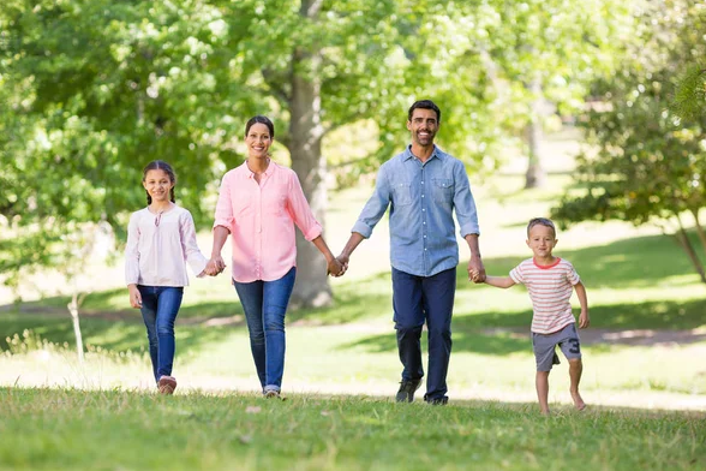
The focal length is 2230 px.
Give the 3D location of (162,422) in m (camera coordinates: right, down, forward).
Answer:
(-0.96, 0.94, 11.26)

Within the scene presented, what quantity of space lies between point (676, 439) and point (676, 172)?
2870 cm

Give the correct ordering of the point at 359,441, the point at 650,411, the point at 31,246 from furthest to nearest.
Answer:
the point at 31,246, the point at 650,411, the point at 359,441

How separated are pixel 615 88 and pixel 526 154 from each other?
7559 mm

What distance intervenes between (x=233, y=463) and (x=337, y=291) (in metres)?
49.2

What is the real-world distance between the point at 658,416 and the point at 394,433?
1000 centimetres

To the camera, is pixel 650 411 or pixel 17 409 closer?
pixel 17 409

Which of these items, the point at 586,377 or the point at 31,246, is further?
the point at 31,246

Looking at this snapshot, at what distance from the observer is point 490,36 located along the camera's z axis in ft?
147

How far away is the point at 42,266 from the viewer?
43895 millimetres

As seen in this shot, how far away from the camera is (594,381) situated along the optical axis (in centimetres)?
3484

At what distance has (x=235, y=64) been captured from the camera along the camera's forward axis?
1640 inches

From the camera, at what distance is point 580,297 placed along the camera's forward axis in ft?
54.5

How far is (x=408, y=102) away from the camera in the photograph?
4297 centimetres

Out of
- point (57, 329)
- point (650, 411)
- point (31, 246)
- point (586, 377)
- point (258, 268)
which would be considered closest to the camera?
point (258, 268)

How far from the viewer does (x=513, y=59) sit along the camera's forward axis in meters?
47.0

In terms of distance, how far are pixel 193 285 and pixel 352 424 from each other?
2206 inches

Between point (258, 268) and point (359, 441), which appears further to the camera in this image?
point (258, 268)

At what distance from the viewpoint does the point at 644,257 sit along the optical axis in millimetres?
64639

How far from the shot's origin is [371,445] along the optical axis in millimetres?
10856

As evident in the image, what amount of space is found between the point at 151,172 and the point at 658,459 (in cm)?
744

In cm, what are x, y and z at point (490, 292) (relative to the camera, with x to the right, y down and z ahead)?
(351, 146, 5692)

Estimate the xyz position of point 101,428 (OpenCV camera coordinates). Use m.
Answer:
(-1.21, 0.93, 10.71)
